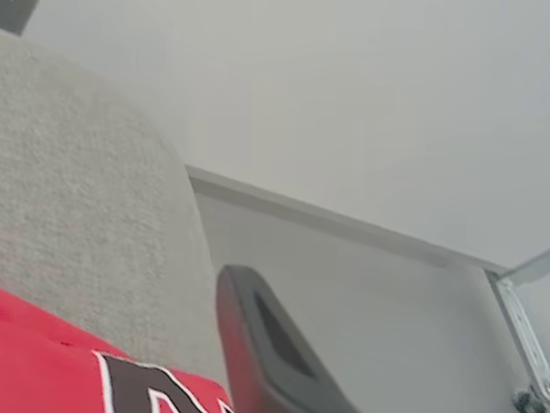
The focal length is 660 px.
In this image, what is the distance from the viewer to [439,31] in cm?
78.8

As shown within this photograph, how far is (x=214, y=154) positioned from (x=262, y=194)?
0.387 ft

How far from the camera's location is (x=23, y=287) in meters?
0.266

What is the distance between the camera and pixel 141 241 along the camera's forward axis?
13.38 inches

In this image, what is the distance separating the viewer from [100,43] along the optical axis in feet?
2.171

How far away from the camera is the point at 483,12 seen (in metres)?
0.778

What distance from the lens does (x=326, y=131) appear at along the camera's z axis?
2.922 ft

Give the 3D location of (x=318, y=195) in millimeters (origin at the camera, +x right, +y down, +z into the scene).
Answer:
(56, -15, 985)

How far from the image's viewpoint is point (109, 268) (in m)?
0.312

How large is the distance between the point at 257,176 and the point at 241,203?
0.053 meters

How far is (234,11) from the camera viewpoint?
2.244 feet

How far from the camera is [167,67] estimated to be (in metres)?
0.718

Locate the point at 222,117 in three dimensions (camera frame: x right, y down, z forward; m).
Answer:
(-0.062, -0.106, 0.815)

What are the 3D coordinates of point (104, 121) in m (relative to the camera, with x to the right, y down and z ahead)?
(-0.098, -0.049, 0.381)
